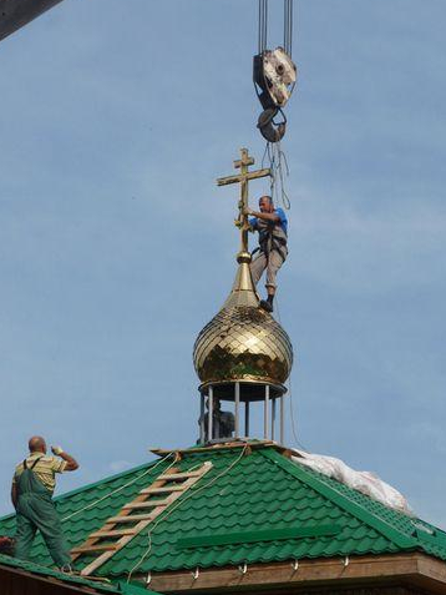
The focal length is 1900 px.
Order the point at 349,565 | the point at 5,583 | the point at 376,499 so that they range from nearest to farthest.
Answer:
the point at 5,583 < the point at 349,565 < the point at 376,499

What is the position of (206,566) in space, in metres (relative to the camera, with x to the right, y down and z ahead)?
(-0.20, 3.21, 22.61)

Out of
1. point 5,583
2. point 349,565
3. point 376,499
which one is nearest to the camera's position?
point 5,583

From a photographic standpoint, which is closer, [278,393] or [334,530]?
[334,530]

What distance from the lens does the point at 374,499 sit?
85.8 ft

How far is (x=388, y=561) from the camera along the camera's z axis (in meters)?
21.8

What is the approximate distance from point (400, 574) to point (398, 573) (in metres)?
0.03

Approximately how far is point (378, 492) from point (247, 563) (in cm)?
448

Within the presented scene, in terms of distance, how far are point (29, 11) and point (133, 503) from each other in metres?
6.71

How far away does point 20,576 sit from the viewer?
18.4 metres

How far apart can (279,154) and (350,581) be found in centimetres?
899

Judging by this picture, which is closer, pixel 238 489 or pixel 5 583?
pixel 5 583

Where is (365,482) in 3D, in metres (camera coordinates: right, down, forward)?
(1.99, 2.58, 26.52)

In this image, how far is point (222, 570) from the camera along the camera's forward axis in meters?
22.6

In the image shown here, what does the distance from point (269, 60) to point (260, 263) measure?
3049 mm

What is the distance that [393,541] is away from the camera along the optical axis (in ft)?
72.2

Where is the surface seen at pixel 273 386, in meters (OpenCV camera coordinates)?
(0.73, 1.28, 27.51)

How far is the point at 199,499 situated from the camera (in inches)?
968

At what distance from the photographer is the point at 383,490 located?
26.6 m

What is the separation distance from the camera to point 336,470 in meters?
26.2

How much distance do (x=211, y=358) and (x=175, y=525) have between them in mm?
4174

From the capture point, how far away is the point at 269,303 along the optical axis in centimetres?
2819
